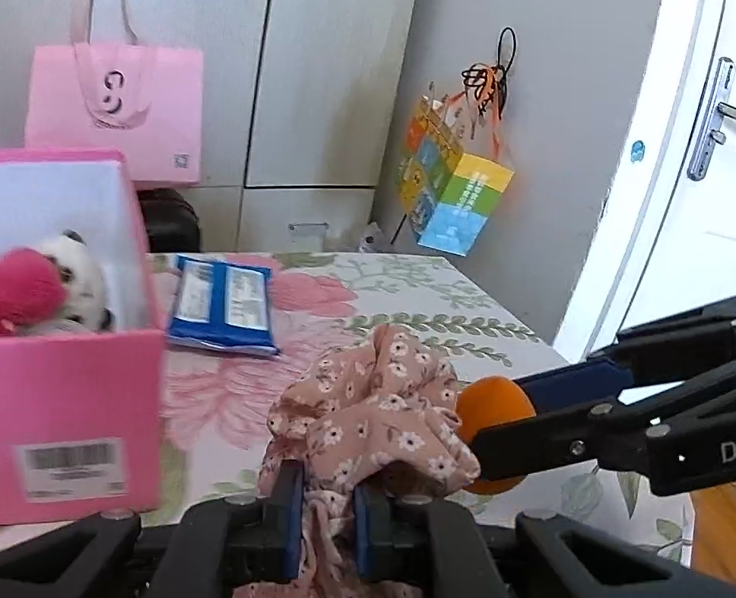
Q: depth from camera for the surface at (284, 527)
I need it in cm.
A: The surface at (284, 527) appears at a camera distance of 9.9 cm.
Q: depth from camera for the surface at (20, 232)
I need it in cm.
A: The surface at (20, 232) appears at a camera distance of 41.3 cm.
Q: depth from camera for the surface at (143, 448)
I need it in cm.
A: The surface at (143, 448) appears at a camera distance of 23.5 cm.
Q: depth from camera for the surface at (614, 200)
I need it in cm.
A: The surface at (614, 200) appears at a camera distance of 80.3 cm.
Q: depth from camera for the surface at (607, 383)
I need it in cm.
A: The surface at (607, 383) appears at a camera distance of 21.4 cm.
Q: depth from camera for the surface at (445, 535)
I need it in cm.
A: The surface at (445, 535) appears at a camera distance of 8.9 cm.
